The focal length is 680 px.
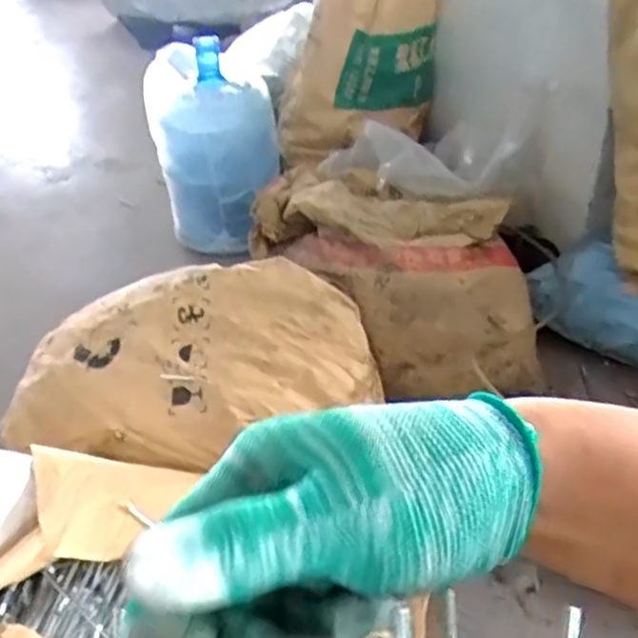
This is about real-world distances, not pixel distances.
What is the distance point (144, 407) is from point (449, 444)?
2.475ft

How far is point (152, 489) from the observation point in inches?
33.66

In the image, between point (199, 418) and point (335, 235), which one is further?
point (335, 235)

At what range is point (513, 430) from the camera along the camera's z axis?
0.767ft

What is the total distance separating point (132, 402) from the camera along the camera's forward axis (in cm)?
92.1

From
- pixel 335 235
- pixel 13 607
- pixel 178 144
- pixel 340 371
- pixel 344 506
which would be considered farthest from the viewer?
pixel 178 144

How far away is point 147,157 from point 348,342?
1254 millimetres

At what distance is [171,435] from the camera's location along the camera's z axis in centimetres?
91.8

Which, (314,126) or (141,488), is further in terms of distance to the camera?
(314,126)

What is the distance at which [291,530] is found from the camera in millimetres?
199

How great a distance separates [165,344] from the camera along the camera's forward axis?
973mm

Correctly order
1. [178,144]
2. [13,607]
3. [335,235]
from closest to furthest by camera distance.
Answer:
[13,607] < [335,235] < [178,144]

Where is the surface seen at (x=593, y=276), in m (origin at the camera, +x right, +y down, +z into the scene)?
(0.468, -0.072, 1.161)

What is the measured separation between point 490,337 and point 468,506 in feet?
2.961

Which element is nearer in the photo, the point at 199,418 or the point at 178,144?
the point at 199,418

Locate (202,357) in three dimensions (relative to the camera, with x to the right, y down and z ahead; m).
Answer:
(-0.163, 0.054, 0.952)

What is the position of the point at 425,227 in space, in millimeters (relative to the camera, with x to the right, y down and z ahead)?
(181, -157, 1162)

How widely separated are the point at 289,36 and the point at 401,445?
64.47 inches

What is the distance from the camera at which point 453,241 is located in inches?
42.57

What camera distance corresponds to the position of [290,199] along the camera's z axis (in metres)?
1.218

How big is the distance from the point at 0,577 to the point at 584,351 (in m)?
0.953

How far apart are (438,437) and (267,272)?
0.803 m

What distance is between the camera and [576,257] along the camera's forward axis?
118.1 cm
